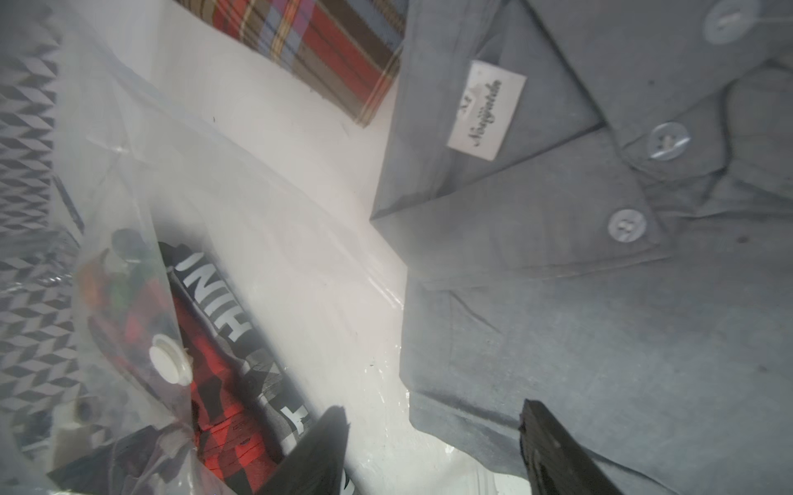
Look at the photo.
Input: How far is the fingertip position from the grey shirt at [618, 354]? Roughly is fine.
Output: 98 millimetres
